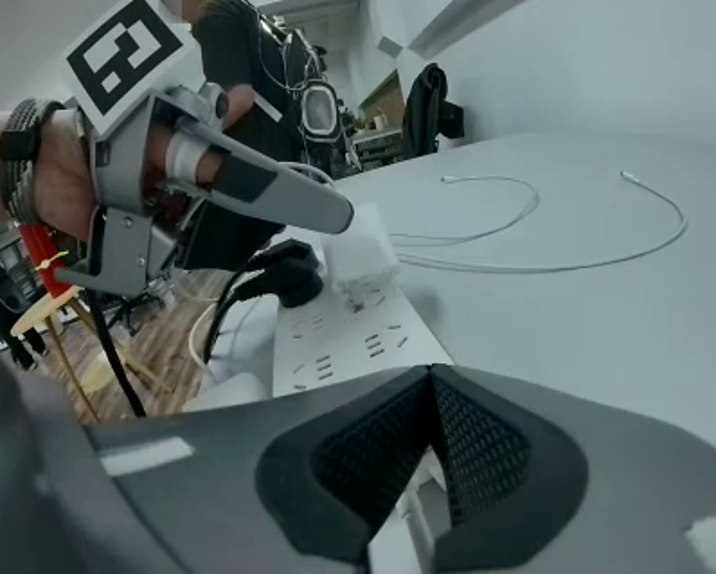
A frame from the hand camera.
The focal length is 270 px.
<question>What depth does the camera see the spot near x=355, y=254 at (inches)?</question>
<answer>Approximately 7.3 inches.</answer>
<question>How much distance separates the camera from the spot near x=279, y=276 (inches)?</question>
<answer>Estimated at 8.6 inches.</answer>
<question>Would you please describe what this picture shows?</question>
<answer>A gripper's-eye view shows a power strip with plugs on a pale table, cables lying beside it, a hand wearing a grey gripper device at the left, and a person in dark clothing behind.</answer>
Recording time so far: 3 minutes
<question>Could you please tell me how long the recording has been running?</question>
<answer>3 minutes</answer>
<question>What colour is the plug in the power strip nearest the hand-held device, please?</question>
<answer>The plug is black.</answer>
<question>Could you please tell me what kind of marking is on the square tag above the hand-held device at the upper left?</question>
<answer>A black-and-white blocky marker pattern</answer>
